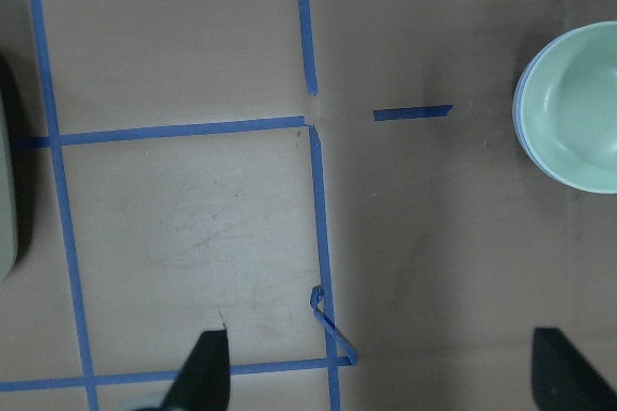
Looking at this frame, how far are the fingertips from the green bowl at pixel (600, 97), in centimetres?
Approximately 38cm.

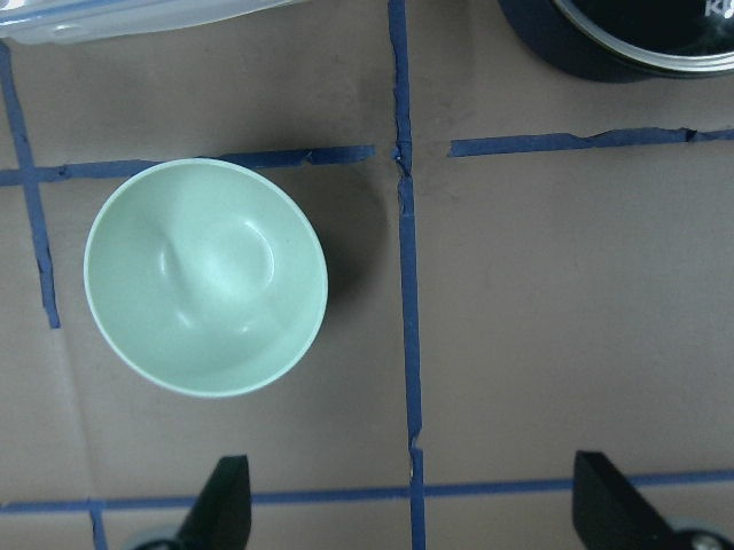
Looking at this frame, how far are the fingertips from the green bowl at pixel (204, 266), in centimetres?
Approximately 22cm.

